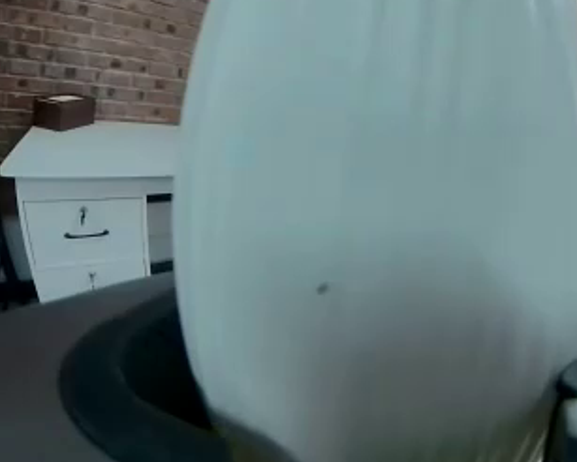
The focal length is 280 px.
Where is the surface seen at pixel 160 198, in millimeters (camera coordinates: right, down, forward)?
(-551, -118, 1255)

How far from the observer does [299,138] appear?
56 millimetres

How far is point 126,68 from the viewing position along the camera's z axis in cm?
102.8

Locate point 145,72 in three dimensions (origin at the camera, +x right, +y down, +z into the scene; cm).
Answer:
(-64.1, -60.7, 107.6)

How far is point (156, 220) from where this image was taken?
4.233ft

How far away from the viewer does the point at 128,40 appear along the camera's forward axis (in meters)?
0.969

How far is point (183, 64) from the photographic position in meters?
1.137

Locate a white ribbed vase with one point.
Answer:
(386, 124)

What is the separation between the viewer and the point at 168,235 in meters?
1.433

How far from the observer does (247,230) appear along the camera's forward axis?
0.066 metres

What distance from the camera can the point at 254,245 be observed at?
0.217 ft
